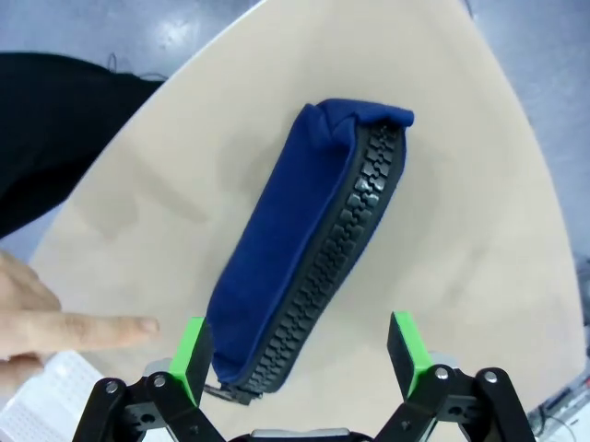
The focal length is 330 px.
1. What distance is the pouch @ (304,250) from the camera at in centimetres? Roughly is fine.
about 16 centimetres
2. Straight-line distance, the spot at pixel (245,422) to the pouch @ (304,250) in centimetres? Roughly is fine.
about 29 centimetres
3. camera to the spot at pixel (182,73) distance pls
(in centimetres) Roughly is fine.
about 21 centimetres
